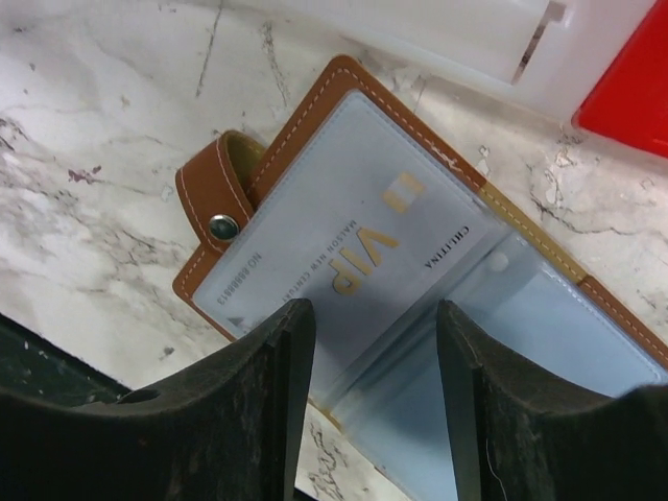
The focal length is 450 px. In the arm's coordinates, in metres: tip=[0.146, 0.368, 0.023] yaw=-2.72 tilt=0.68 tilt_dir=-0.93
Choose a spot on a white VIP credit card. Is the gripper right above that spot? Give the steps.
White VIP credit card: at (366, 223)
Where the gripper would land: (374, 310)
Gap right in the image ≈ -0.001 m
Gap up in the image ≈ 0.030 m
Image right, in the arm's axes = (cos(yaw), sin(yaw)) = (cos(-2.72), sin(-2.72)) = (-0.912, -0.409)
Image up, in the arm's axes = (-sin(yaw), cos(yaw)) = (0.409, -0.912)
Move = gap right * image right + gap up * image up = -0.001 * (-0.912, -0.409) + 0.030 * (0.409, -0.912) = (0.013, -0.027) m
New position = tip + move = (0.146, 0.368) + (0.013, -0.027) = (0.159, 0.341) m
Distance to move = sqrt(0.013^2 + (-0.027)^2) = 0.030 m
Lined up (within 0.02 m)? 0.030 >= 0.02, so no
